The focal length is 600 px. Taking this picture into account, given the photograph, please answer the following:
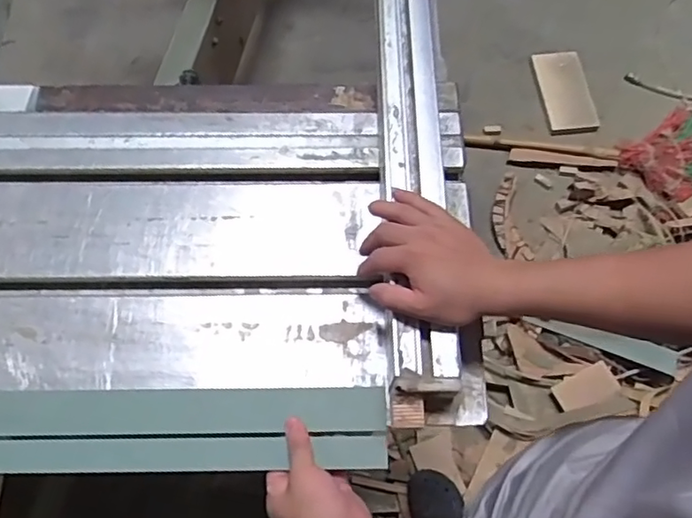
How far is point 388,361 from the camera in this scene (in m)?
0.581

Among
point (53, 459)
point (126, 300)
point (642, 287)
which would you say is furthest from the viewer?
point (126, 300)

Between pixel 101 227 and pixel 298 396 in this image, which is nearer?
pixel 298 396

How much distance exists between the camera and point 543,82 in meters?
1.720

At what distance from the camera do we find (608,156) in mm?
1638

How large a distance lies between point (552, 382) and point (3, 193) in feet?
3.833

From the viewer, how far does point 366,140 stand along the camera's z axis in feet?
2.208

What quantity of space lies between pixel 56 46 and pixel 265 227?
68.84 inches

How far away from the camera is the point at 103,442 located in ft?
1.782

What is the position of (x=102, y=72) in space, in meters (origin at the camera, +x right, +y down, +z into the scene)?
(-0.725, -0.557, 1.771)

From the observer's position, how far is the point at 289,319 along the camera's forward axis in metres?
0.599

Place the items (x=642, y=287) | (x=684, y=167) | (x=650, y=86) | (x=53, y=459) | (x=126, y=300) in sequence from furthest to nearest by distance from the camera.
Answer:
(x=650, y=86)
(x=684, y=167)
(x=126, y=300)
(x=53, y=459)
(x=642, y=287)

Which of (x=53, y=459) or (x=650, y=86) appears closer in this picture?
(x=53, y=459)

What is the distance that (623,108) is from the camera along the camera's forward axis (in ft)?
5.564

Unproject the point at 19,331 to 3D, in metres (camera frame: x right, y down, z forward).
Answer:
(-0.322, 0.072, 0.588)

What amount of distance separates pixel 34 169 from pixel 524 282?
1.745 feet

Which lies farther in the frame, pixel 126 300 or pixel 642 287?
pixel 126 300

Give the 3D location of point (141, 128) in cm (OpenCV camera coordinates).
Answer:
(-23.3, -14.8, 67.7)

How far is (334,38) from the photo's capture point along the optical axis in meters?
1.815

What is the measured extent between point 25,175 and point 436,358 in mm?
494

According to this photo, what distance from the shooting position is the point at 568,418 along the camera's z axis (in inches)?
51.31

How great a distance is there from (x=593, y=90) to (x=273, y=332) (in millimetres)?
1463

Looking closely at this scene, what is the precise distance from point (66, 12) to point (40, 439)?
1.811m
